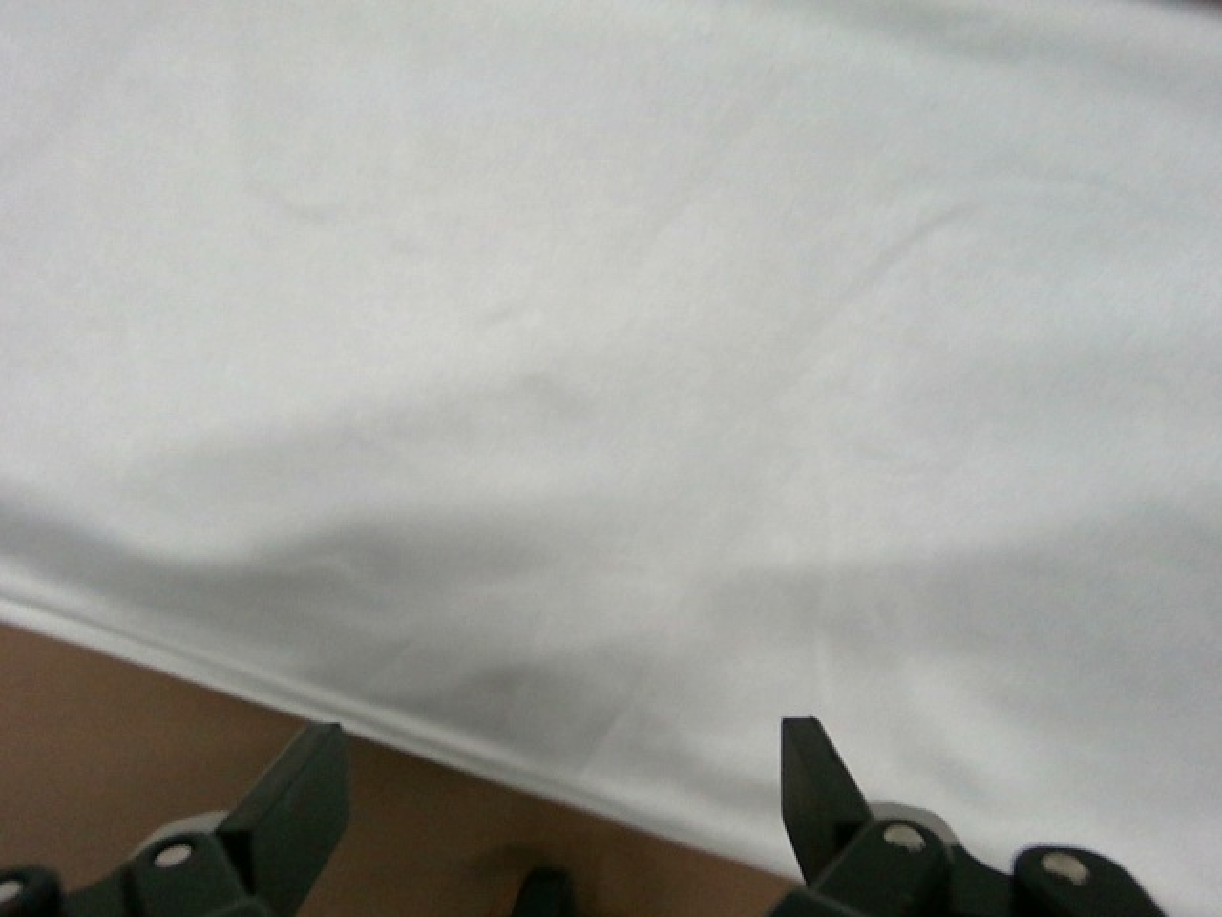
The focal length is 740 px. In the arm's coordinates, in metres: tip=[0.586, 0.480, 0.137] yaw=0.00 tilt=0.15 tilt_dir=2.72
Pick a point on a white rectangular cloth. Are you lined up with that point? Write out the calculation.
White rectangular cloth: pixel (558, 396)
Going straight down, the gripper lands at: (630, 593)
Offset right in the picture ≈ -0.028 m
Offset up in the picture ≈ 0.078 m
Picture right, in the arm's axes = (cos(yaw), sin(yaw)) = (cos(0.00), sin(0.00)) = (1.000, 0.000)
Picture up, in the arm's axes = (-sin(yaw), cos(yaw)) = (0.000, 1.000)
Move = offset right × picture right + offset up × picture up = -0.028 × (1.000, 0.000) + 0.078 × (0.000, 1.000) = (-0.028, 0.078) m
Target = tip + move = (0.586, 0.480) + (-0.028, 0.078) = (0.558, 0.558) m
Length of the move = √((-0.028)² + 0.078²) = 0.083 m
Lined up (within 0.02 m)? 0.083 ≥ 0.02, so no
